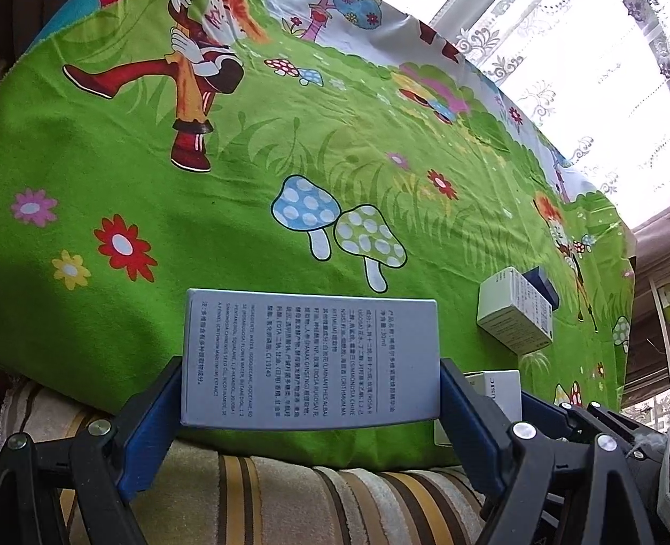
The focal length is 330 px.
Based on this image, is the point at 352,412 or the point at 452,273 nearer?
the point at 352,412

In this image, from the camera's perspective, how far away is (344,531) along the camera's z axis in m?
0.108

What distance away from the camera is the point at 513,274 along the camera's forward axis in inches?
9.44

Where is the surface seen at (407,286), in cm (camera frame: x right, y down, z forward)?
(5.1, 1.0, 22.7)

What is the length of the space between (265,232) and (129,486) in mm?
152

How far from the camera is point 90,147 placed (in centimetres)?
12.5

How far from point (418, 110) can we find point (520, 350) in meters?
0.317

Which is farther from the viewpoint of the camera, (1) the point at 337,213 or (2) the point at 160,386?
(1) the point at 337,213

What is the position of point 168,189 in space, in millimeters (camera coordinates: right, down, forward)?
(-93, -47, 165)

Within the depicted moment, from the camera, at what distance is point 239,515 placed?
0.320 ft

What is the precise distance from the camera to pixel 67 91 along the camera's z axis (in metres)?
0.115

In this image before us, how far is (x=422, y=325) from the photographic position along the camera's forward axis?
108 millimetres

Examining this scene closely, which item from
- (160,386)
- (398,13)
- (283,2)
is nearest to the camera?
(160,386)

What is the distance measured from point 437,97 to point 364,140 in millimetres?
276

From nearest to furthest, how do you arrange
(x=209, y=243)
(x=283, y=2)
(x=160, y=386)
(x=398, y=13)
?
(x=160, y=386) → (x=209, y=243) → (x=283, y=2) → (x=398, y=13)

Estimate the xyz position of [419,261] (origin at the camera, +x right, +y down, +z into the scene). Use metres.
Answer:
(0.064, -0.008, 0.245)

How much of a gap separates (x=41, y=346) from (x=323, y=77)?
0.341 meters

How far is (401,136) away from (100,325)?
319mm

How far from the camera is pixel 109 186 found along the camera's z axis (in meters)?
0.131

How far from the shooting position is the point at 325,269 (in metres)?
0.195

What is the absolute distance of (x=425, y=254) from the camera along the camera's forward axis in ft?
0.827

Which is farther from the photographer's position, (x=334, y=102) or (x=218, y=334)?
(x=334, y=102)

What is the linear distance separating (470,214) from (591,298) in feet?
1.214
